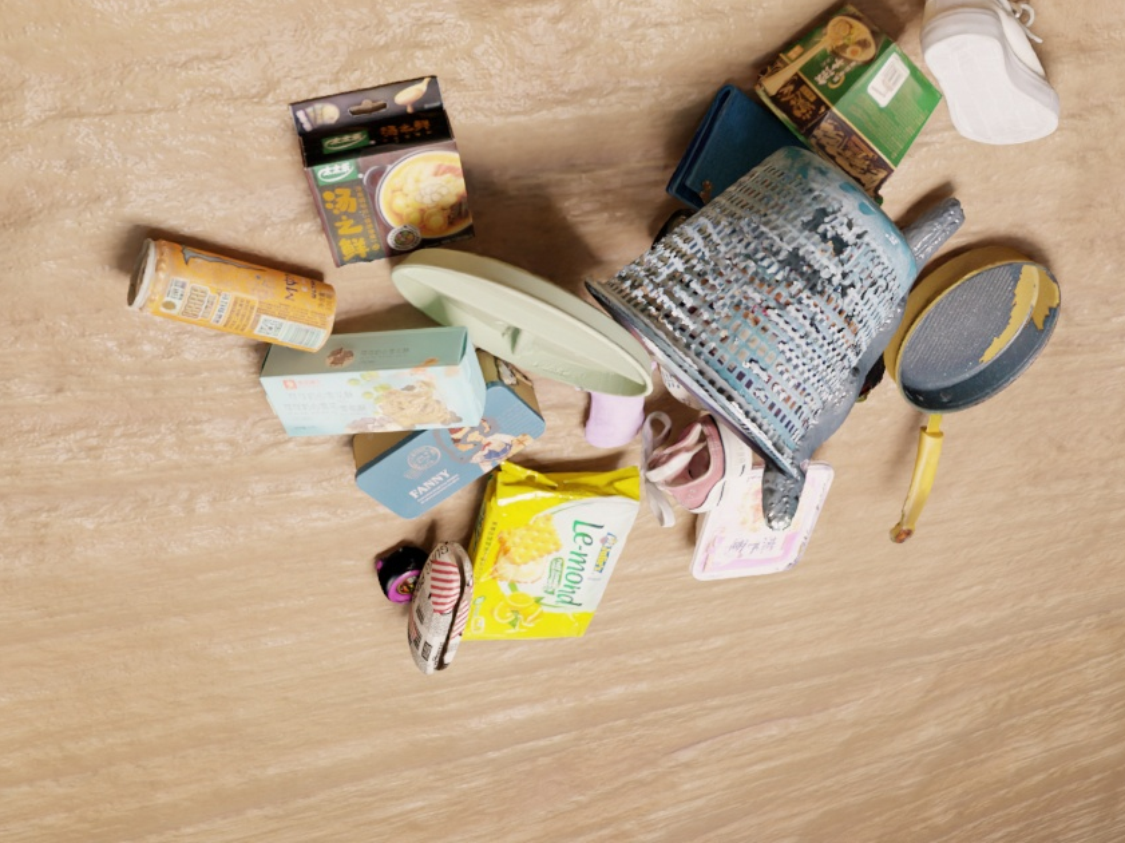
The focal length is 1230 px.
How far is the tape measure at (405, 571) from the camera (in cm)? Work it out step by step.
Edge pixels: (402, 545), (402, 604)
Physical size ≈ 6.0 cm
Size in the image = 604 - 545 = 59 px
Distance from the camera = focal length * physical size / size in the image = 1230 * 6.0 / 59 = 125.1 cm
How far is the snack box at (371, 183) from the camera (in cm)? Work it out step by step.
Edge pixels: (363, 89), (401, 255)
Physical size ≈ 13.1 cm
Size in the image = sqrt((401 - 363)^2 + (255 - 89)^2) = 170 px
Distance from the camera = focal length * physical size / size in the image = 1230 * 13.1 / 170 = 94.8 cm
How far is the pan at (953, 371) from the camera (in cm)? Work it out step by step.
Edge pixels: (1060, 292), (892, 531)
Physical size ≈ 31.1 cm
Size in the image = sqrt((1060 - 892)^2 + (531 - 292)^2) = 292 px
Distance from the camera = focal length * physical size / size in the image = 1230 * 31.1 / 292 = 131.0 cm
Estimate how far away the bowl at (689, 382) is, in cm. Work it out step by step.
Edge pixels: (647, 349), (734, 403)
Physical size ≈ 9.8 cm
Size in the image = sqrt((734 - 647)^2 + (403 - 349)^2) = 102 px
Distance from the camera = focal length * physical size / size in the image = 1230 * 9.8 / 102 = 118.2 cm
